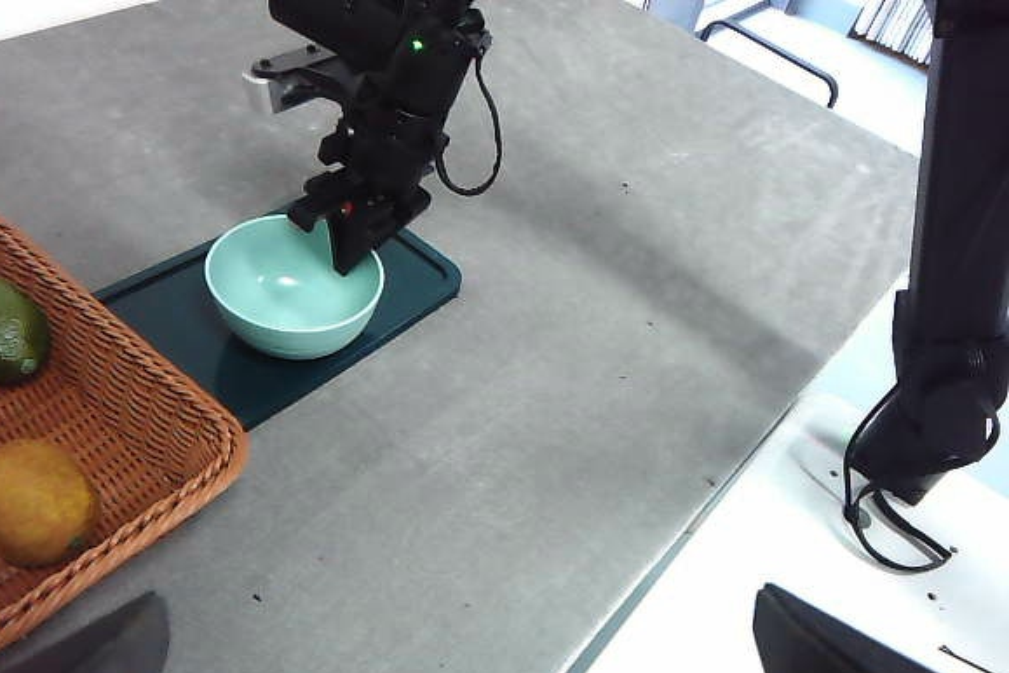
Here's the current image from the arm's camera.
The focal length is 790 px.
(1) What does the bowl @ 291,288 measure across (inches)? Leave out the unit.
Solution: 4.7
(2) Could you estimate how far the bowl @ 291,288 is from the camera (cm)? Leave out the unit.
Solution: 59.7
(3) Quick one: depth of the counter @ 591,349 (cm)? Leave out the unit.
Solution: 63.1
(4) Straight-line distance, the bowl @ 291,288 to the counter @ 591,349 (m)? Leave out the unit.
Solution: 0.238
